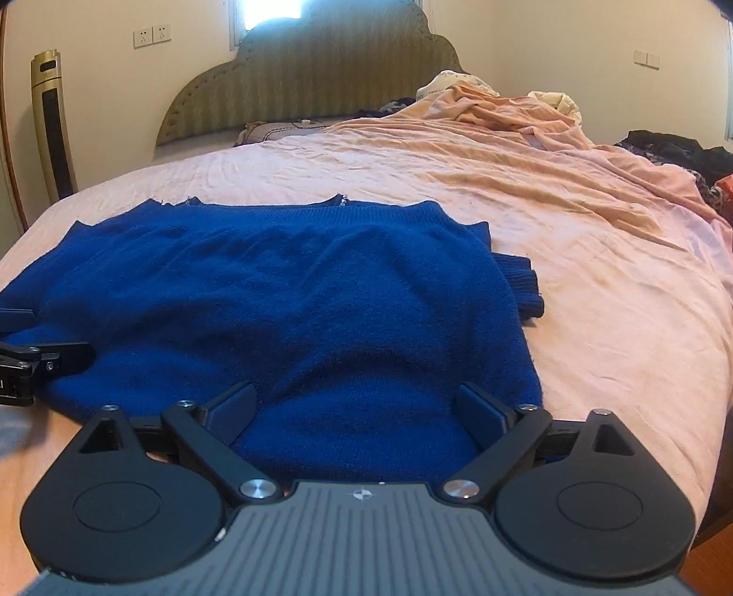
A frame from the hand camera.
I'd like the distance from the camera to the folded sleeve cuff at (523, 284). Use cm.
Maybe 19.1 cm.

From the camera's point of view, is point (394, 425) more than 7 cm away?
yes

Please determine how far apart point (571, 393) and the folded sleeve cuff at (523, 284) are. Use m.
Best guess: 0.075 m.

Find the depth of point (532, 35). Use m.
The depth is 1.549 m.

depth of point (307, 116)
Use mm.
Estimated at 1457 mm.

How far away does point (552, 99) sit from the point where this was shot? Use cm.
It's about 80.2 cm away.

